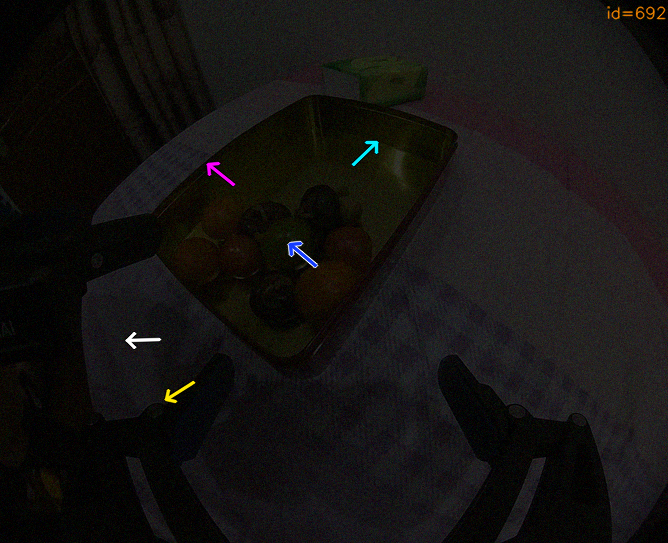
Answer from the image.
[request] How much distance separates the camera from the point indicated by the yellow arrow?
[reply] 14.9 cm
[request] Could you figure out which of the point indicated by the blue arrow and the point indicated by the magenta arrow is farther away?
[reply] the point indicated by the magenta arrow
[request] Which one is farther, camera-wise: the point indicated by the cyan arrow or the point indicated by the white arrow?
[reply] the point indicated by the cyan arrow
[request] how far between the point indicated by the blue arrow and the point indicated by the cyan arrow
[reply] 17.7 cm
